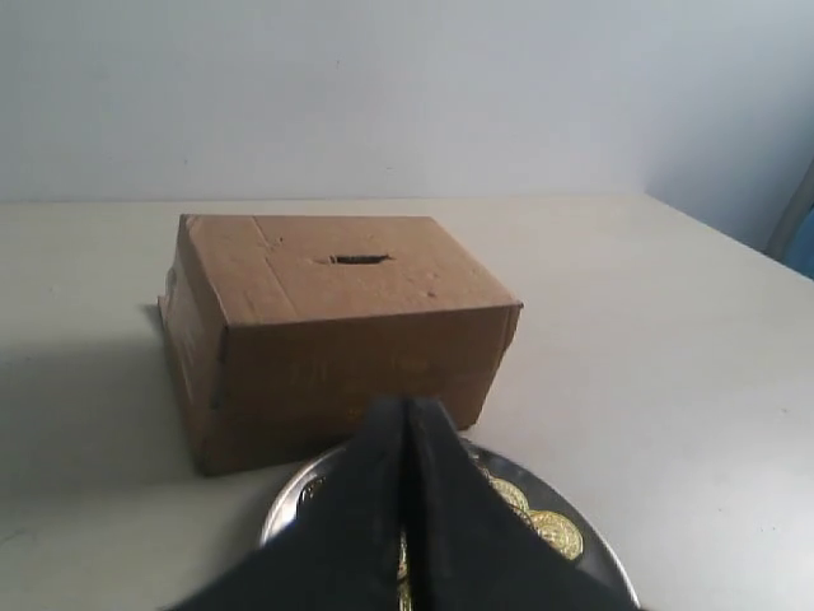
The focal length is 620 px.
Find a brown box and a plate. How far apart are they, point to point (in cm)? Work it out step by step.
Brown box: at (298, 317), depth ≈ 33.3 cm
Plate: at (598, 559), depth ≈ 36.1 cm
Difference in the image plane ≈ 21.8 cm
Depth difference = 36.1 − 33.3 = 2.8 cm
Distance = √(difference in the image plane² + depth difference²) = √(21.8² + 2.8²) = 22.0 cm
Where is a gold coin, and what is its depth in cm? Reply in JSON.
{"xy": [561, 533], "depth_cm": 37.0}
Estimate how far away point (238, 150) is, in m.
0.68
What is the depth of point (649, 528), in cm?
39.9
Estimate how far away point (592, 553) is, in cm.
36.3
